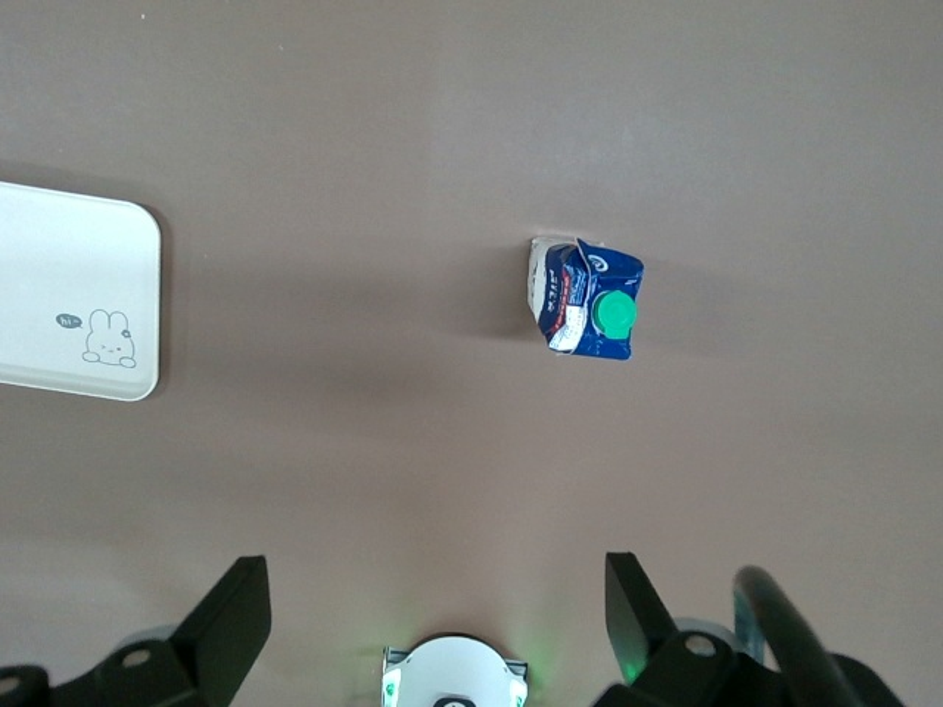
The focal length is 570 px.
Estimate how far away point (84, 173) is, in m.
0.58
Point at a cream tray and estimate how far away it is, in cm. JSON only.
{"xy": [74, 295], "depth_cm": 61.1}
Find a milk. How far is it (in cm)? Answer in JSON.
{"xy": [585, 299], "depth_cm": 41.5}
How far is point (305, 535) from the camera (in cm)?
68.7
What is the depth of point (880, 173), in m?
0.58
